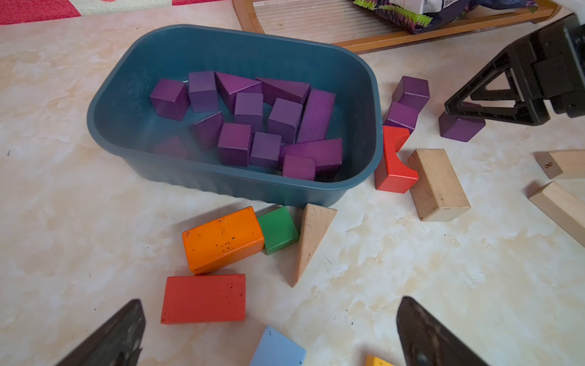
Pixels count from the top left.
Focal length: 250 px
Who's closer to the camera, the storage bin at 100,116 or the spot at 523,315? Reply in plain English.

Going with the storage bin at 100,116.

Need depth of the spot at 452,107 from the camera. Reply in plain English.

The spot at 452,107 sits about 28.4 centimeters away.

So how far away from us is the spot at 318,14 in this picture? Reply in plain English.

It's 40.2 centimeters away.

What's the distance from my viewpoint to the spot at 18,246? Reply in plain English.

19.3 centimeters.

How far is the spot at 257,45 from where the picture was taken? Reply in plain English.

Around 25.7 centimeters.

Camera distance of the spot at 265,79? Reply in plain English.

The depth is 27.7 centimeters.

